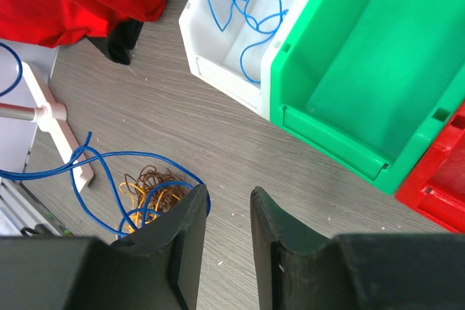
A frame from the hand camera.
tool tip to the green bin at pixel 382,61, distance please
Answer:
7.7 inches
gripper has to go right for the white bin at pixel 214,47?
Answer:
No
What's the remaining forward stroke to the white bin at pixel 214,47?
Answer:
8.4 inches
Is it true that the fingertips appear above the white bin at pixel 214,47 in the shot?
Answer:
No
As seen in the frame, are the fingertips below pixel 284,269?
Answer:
No
